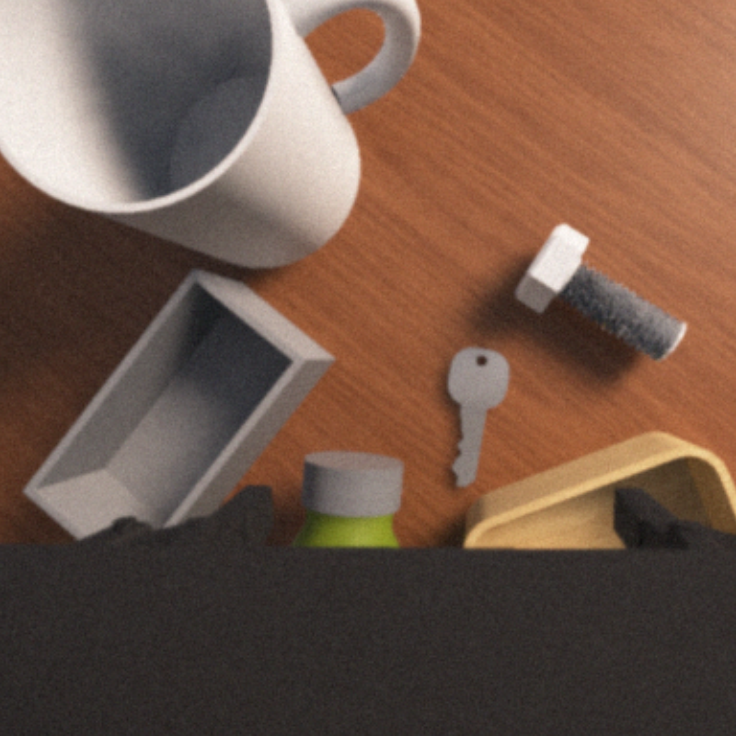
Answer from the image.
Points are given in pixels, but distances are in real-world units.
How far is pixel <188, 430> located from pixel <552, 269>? About 14.0 centimetres
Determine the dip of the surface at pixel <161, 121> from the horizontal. About 90°
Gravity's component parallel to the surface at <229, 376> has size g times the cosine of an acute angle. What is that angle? About 90°
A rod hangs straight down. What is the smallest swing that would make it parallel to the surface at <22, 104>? About 0°
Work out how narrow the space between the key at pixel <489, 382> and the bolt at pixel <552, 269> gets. About 2.0 centimetres
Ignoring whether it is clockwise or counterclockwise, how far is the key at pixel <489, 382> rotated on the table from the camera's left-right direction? About 81°
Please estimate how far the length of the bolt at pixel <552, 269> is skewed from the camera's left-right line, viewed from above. About 33°
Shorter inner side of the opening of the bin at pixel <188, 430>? About 3.9 centimetres
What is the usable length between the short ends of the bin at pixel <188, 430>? About 8.2 centimetres
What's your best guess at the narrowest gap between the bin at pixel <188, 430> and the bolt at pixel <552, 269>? About 6.7 centimetres
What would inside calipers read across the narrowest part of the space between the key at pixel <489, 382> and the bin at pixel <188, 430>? About 4.1 centimetres
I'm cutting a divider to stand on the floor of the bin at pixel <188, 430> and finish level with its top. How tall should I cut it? About 3.6 centimetres
